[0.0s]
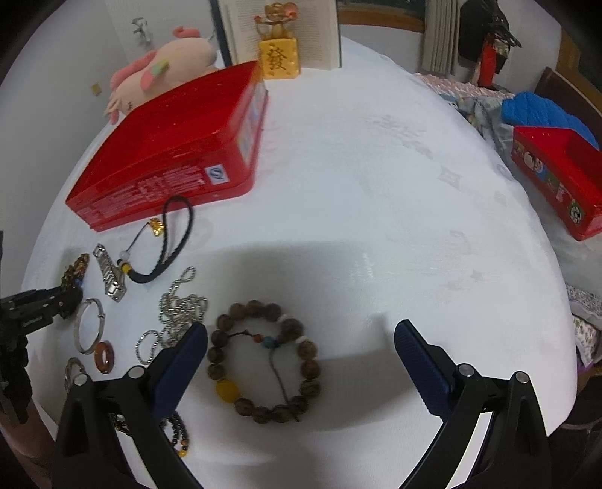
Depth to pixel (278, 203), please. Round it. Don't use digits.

Seven inches.

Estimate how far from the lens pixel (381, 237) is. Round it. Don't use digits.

Six inches.

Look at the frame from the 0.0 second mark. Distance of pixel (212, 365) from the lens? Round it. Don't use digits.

Five inches.

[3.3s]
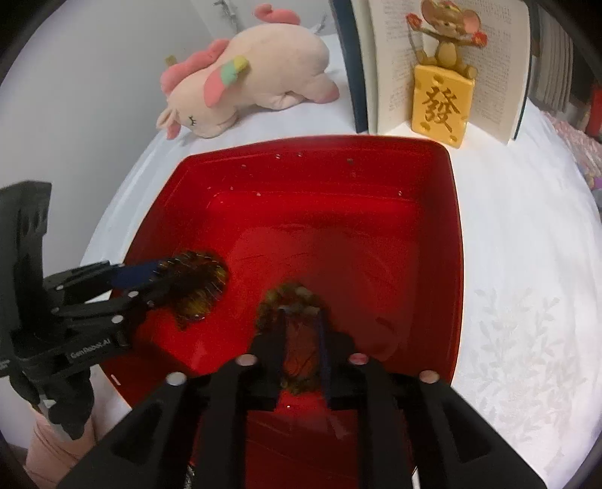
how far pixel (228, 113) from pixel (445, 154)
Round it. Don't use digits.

Thirteen inches.

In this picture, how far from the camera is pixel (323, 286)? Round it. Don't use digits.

Seven inches.

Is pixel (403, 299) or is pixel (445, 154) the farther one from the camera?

Pixel (403, 299).

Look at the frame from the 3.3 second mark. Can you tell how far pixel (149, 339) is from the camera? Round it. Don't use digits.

Eight inches.

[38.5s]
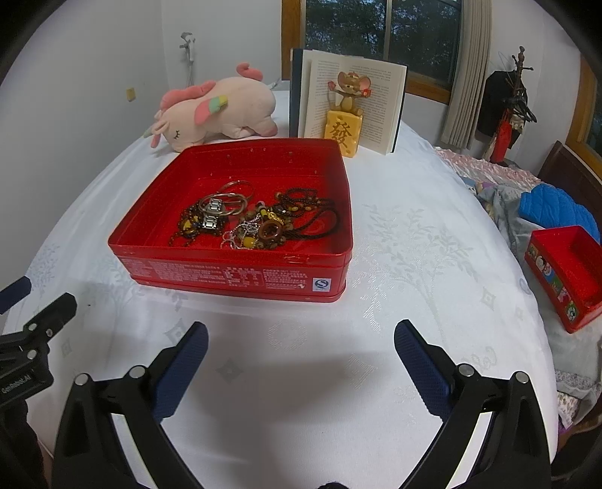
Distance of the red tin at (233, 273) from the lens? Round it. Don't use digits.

Seven inches.

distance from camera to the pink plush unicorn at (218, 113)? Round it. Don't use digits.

Sixteen inches.

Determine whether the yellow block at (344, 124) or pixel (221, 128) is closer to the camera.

The yellow block at (344, 124).

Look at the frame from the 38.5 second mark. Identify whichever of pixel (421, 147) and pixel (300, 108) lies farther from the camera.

Pixel (421, 147).

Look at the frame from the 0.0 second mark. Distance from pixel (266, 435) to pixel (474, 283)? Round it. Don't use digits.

Seven inches.

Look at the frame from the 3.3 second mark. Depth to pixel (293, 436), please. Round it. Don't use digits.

Five inches.

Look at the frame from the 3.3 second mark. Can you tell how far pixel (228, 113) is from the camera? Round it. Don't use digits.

Twelve inches.

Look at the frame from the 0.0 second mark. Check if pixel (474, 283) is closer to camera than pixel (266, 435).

No.

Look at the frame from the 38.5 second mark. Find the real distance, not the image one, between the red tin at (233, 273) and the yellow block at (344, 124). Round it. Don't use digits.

Fourteen inches.

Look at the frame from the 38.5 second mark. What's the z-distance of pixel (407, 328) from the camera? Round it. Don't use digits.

Four inches.

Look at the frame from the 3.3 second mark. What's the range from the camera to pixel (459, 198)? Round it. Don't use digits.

Seven inches.

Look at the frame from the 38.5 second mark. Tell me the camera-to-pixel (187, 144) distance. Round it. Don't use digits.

Eighteen inches.

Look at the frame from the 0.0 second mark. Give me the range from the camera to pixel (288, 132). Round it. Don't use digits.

Nine inches.

